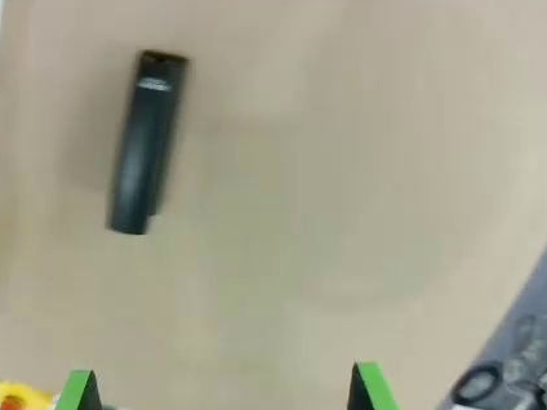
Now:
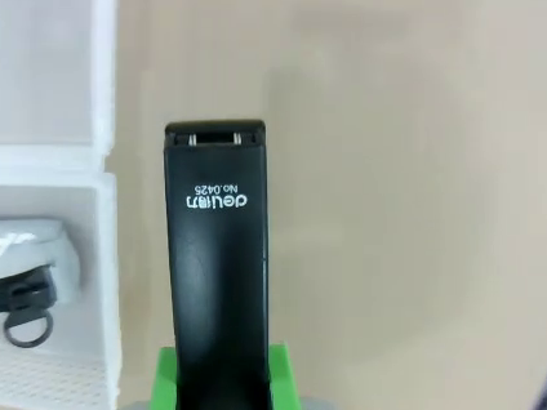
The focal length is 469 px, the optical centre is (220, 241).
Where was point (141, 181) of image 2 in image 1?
[14, 110]
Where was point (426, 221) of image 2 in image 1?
[338, 202]
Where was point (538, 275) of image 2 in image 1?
[463, 284]
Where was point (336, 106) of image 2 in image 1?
[248, 52]
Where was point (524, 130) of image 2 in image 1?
[480, 123]
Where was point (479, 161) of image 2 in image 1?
[416, 147]
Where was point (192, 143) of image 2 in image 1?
moved
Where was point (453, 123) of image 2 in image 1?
[393, 96]
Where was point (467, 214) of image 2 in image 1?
[390, 204]
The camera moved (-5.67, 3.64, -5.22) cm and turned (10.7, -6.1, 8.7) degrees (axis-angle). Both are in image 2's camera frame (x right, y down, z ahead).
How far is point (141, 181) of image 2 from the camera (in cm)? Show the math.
In image 1: (14, 110)
Lens distortion: too large to triangulate
Depth ≈ 38.3 cm
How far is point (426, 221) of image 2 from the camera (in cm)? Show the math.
In image 1: (338, 202)
Lens distortion: too large to triangulate
Depth ≈ 38.6 cm
